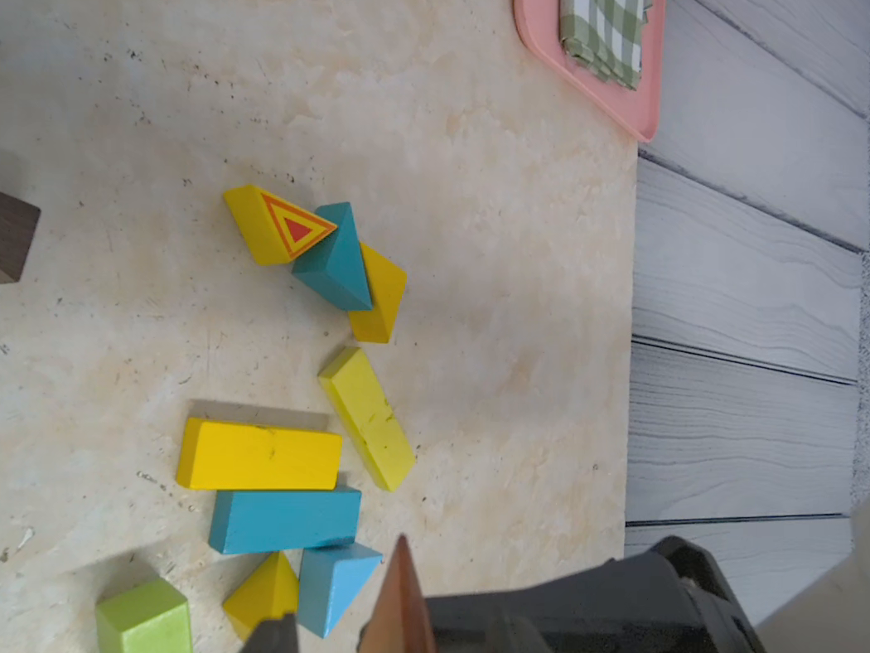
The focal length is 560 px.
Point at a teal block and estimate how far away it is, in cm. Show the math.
Position in the image: (328, 268)
Edge pixels: (292, 269), (361, 254)
Span in pixels = sqrt((361 - 292)^2 + (269 - 254)^2) = 71 px
Physical span: about 3.8 cm
Depth = focal length * physical span / span in pixels = 560 * 3.8 / 71 = 30.0 cm
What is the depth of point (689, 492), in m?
0.661
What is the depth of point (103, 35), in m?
0.238
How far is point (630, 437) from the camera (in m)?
0.698
